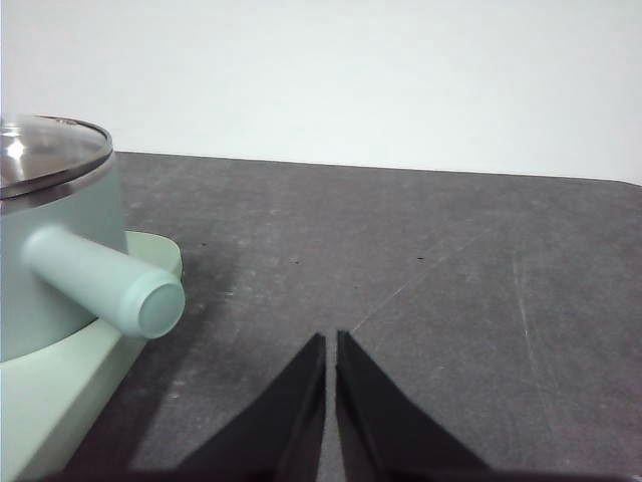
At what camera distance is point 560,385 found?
317mm

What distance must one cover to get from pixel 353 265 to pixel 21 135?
289 millimetres

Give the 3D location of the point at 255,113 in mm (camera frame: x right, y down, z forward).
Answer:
(-116, -197, 710)

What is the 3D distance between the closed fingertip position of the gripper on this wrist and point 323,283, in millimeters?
296

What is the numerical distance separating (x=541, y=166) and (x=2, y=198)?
2.336ft

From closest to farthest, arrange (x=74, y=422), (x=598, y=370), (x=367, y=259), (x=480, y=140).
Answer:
1. (x=74, y=422)
2. (x=598, y=370)
3. (x=367, y=259)
4. (x=480, y=140)

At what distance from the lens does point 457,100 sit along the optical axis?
681 mm

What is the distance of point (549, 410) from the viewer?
296 mm

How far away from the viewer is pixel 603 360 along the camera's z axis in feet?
1.118

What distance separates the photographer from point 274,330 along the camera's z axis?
0.354 meters

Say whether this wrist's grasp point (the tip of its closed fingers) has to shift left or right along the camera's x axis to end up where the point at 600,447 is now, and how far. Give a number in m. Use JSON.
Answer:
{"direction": "right", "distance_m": 0.162}

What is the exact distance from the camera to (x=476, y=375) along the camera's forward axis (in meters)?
0.322

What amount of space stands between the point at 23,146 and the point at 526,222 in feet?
1.708

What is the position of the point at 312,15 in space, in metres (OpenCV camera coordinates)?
(-0.023, -0.316, 0.642)

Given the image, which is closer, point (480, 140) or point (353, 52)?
point (353, 52)

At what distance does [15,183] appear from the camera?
8.28 inches

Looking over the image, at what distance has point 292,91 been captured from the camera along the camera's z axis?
692mm

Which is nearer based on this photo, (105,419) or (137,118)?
(105,419)

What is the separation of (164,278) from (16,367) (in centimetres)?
10.9

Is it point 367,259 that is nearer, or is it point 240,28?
point 367,259

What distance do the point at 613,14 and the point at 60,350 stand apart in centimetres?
74.2

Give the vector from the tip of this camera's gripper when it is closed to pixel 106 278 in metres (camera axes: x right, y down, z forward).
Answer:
(-0.096, -0.013, 0.071)

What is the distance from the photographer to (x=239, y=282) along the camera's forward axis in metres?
0.412

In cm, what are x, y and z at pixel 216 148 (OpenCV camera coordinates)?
(-18.4, -14.9, 74.0)

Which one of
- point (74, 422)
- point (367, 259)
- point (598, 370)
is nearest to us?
point (74, 422)

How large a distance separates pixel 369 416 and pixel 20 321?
0.734 ft

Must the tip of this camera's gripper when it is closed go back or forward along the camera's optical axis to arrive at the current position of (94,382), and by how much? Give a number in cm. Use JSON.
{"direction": "forward", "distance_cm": 11.1}
